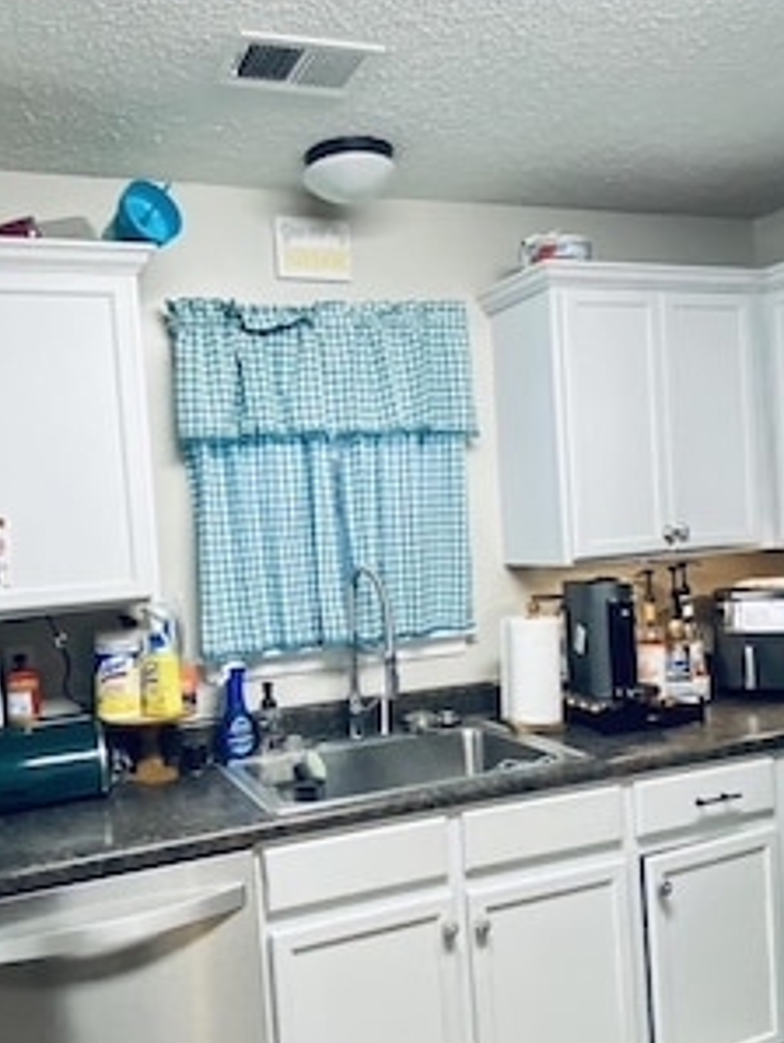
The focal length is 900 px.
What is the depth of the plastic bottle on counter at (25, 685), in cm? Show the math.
Endpoints: (21, 652), (23, 728)
True span ≈ 17.5 cm
Span in pixels = sqrt((23 - 21)^2 + (728 - 652)^2) = 76 px
Depth = focal length * true span / span in pixels = 900 * 17.5 / 76 = 207.2 cm
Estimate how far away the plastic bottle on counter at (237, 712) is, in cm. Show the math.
Endpoints: (237, 661), (237, 762)
True span ≈ 25.2 cm
Span in pixels = 762 - 661 = 101 px
Depth = focal length * true span / span in pixels = 900 * 25.2 / 101 = 224.6 cm
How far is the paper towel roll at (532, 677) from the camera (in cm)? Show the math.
Endpoints: (532, 613), (532, 729)
True span ≈ 31.0 cm
Span in pixels = 729 - 613 = 116 px
Depth = focal length * true span / span in pixels = 900 * 31.0 / 116 = 240.5 cm
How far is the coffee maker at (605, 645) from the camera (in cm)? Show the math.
Endpoints: (597, 576), (603, 713)
True span ≈ 35.5 cm
Span in pixels = sqrt((603 - 597)^2 + (713 - 576)^2) = 137 px
Depth = focal length * true span / span in pixels = 900 * 35.5 / 137 = 233.2 cm
